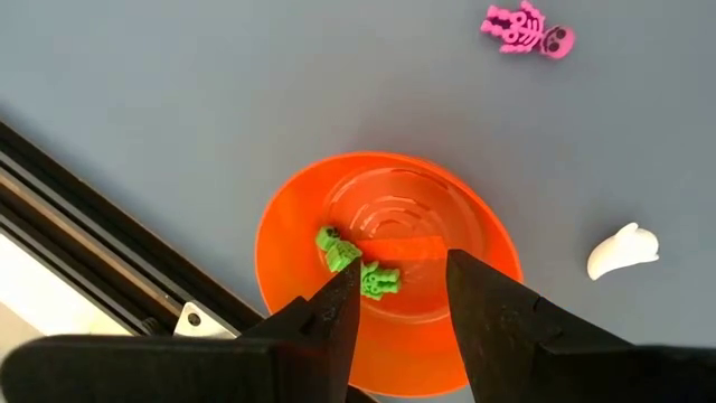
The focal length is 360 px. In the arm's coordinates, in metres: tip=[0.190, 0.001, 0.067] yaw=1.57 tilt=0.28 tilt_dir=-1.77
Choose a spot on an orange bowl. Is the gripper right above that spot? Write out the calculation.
Orange bowl: at (401, 207)
Spot straight below the gripper: (424, 199)
Error right in the picture ≈ -0.012 m
Error up in the picture ≈ -0.006 m
Picture right, in the arm's axes = (cos(yaw), sin(yaw)) = (cos(1.57), sin(1.57)) = (0.001, 1.000)
Picture up, in the arm's axes = (-sin(yaw), cos(yaw)) = (-1.000, 0.001)
Move = error right × picture right + error up × picture up = -0.012 × (0.001, 1.000) + (-0.006) × (-1.000, 0.001) = (0.006, -0.012) m
New position = tip + move = (0.190, 0.001) + (0.006, -0.012) = (0.196, -0.011) m
Distance to move = √(0.006² + (-0.012)²) = 0.013 m
Lined up (within 0.02 m)? 0.013 < 0.02, so yes
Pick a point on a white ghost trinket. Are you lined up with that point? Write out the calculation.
White ghost trinket: at (628, 250)
Spot straight below the gripper: (424, 199)
Error right in the picture ≈ 0.089 m
Error up in the picture ≈ -0.015 m
Picture right, in the arm's axes = (cos(yaw), sin(yaw)) = (cos(1.57), sin(1.57)) = (0.001, 1.000)
Picture up, in the arm's axes = (-sin(yaw), cos(yaw)) = (-1.000, 0.001)
Move = error right × picture right + error up × picture up = 0.089 × (0.001, 1.000) + (-0.015) × (-1.000, 0.001) = (0.015, 0.089) m
New position = tip + move = (0.190, 0.001) + (0.015, 0.089) = (0.205, 0.090) m
Distance to move = √(0.015² + 0.089²) = 0.090 m
Lined up (within 0.02 m)? 0.090 ≥ 0.02, so no
